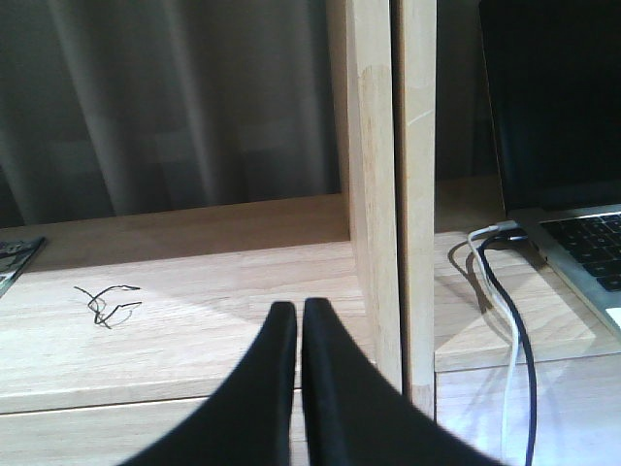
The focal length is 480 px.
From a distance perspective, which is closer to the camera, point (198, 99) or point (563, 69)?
point (563, 69)

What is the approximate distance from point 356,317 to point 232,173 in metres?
0.363

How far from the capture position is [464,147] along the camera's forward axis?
64.8cm

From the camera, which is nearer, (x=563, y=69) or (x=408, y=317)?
(x=408, y=317)

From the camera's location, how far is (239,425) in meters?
0.068

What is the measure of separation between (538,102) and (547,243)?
14.9 cm

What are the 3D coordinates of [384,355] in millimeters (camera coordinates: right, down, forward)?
(58, 98, 330)

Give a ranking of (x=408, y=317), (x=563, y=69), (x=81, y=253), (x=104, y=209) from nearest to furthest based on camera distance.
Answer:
(x=408, y=317) → (x=563, y=69) → (x=81, y=253) → (x=104, y=209)

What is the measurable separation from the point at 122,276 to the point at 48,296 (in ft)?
0.224

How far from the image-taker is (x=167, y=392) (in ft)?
1.134

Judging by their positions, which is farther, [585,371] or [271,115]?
[271,115]

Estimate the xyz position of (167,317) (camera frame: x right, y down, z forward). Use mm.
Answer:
(-111, 89, 408)

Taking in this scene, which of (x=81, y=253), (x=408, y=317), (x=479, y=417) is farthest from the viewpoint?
(x=81, y=253)

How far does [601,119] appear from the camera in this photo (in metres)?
0.483

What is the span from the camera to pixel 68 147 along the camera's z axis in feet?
2.159

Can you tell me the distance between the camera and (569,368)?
1.137 ft

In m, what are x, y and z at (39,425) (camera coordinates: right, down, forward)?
(-0.191, 0.157, 0.356)

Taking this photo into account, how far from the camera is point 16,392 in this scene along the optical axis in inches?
13.75

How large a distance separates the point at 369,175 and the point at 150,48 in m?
0.439

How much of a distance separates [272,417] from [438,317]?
327 millimetres

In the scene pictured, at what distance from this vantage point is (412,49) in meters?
0.251

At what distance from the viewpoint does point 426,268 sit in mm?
306

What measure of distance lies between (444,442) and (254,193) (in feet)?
2.084
